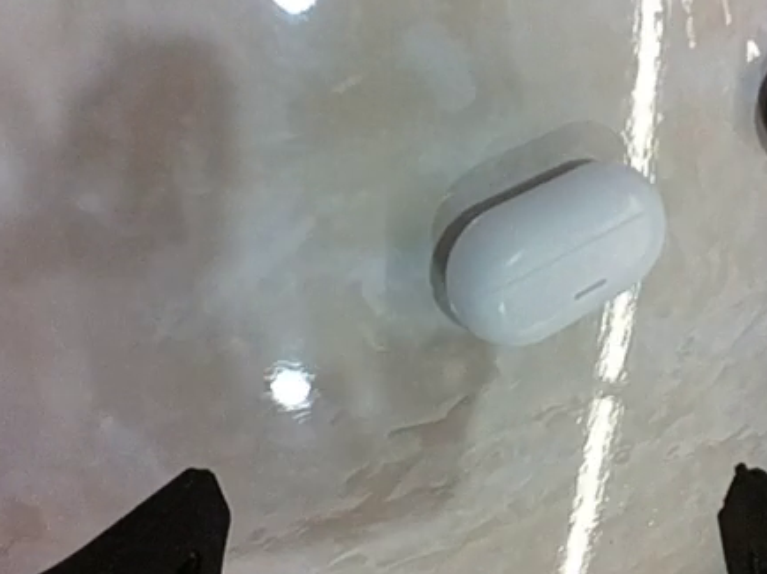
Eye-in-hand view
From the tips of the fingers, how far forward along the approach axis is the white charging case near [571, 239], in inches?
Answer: The white charging case near [571, 239] is 2.9in ahead.
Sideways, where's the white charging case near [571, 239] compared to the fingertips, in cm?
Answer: Should be 2.5cm right.
